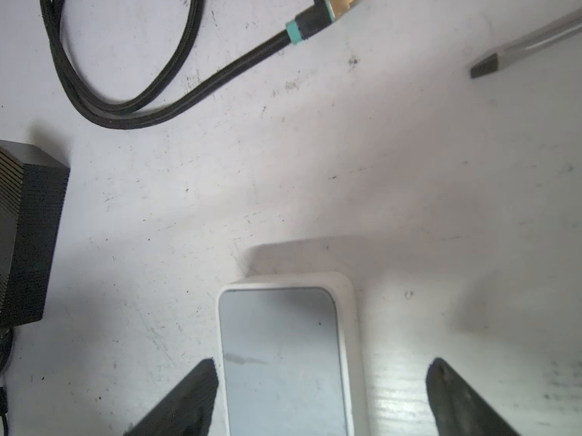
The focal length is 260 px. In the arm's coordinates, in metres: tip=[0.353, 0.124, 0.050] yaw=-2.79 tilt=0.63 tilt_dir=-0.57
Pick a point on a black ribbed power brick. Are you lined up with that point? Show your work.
Black ribbed power brick: pixel (16, 235)
Going straight down, the gripper lands at: (337, 352)
Gap right in the image ≈ -0.272 m
Gap up in the image ≈ 0.043 m
Image right, in the arm's axes = (cos(yaw), sin(yaw)) = (cos(-2.79), sin(-2.79)) = (-0.939, -0.344)
Image up, in the arm's axes = (-sin(yaw), cos(yaw)) = (0.344, -0.939)
Move = gap right × image right + gap up × image up = -0.272 × (-0.939, -0.344) + 0.043 × (0.344, -0.939) = (0.270, 0.053) m
New position = tip + move = (0.353, 0.124) + (0.270, 0.053) = (0.623, 0.177) m
Distance to move = √(0.270² + 0.053²) = 0.275 m
Lined up (within 0.02 m)? 0.275 ≥ 0.02, so no
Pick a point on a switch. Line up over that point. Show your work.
Switch: pixel (286, 357)
Going straight down, the gripper lands at: (337, 352)
Gap right in the image ≈ -0.025 m
Gap up in the image ≈ -0.007 m
Image right, in the arm's axes = (cos(yaw), sin(yaw)) = (cos(-2.79), sin(-2.79)) = (-0.939, -0.344)
Image up, in the arm's axes = (-sin(yaw), cos(yaw)) = (0.344, -0.939)
Move = gap right × image right + gap up × image up = -0.025 × (-0.939, -0.344) + (-0.007) × (0.344, -0.939) = (0.021, 0.015) m
New position = tip + move = (0.353, 0.124) + (0.021, 0.015) = (0.374, 0.139) m
Distance to move = √(0.021² + 0.015²) = 0.026 m
Lined up to begin with (within 0.02 m)? 0.026 ≥ 0.02, so no
